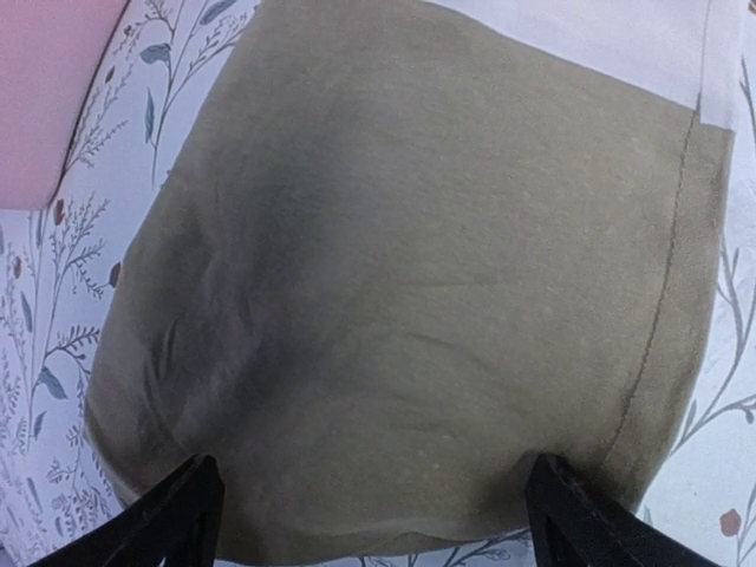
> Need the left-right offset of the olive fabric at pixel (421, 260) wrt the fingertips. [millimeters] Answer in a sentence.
The left-right offset of the olive fabric with respect to the end effector is 12 mm to the right.
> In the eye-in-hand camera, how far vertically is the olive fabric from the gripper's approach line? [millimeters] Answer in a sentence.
The up/down offset of the olive fabric from the tool axis, in the end effector's frame, is 46 mm up.
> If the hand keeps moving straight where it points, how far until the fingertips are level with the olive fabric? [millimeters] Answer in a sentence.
The gripper's remaining advance to be level with the olive fabric is 34 mm.
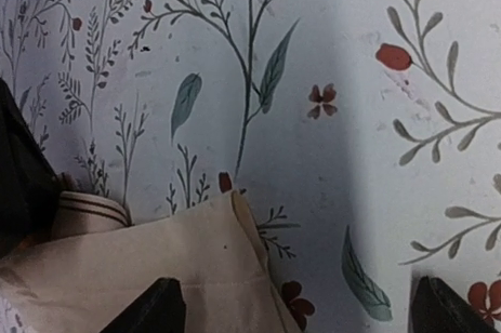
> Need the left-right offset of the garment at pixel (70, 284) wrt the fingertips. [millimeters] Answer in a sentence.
The left-right offset of the garment at pixel (70, 284) with respect to the end effector is 91 mm to the left.
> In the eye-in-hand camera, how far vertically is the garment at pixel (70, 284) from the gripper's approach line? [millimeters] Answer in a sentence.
The up/down offset of the garment at pixel (70, 284) from the tool axis, in the end effector's frame, is 26 mm down.
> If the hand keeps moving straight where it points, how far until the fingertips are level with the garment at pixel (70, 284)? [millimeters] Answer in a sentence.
The gripper's remaining advance to be level with the garment at pixel (70, 284) is 14 mm.
